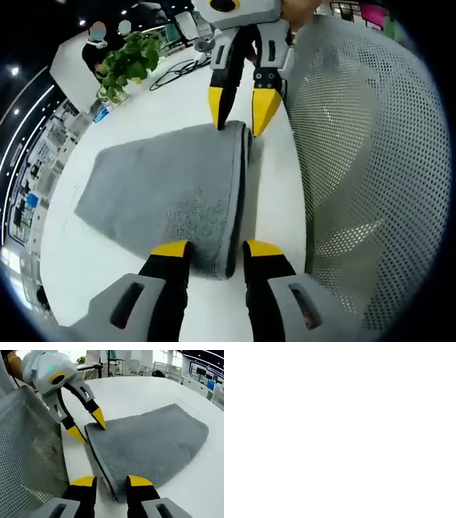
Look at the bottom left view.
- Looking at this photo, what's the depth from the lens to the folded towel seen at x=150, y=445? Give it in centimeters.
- 19.7 centimeters
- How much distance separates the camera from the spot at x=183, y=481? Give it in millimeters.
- 142 millimeters
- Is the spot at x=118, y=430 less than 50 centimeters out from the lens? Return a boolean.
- true
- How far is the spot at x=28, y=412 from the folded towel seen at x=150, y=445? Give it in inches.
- 11.0 inches
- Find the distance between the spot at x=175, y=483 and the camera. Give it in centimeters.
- 14.2 centimeters
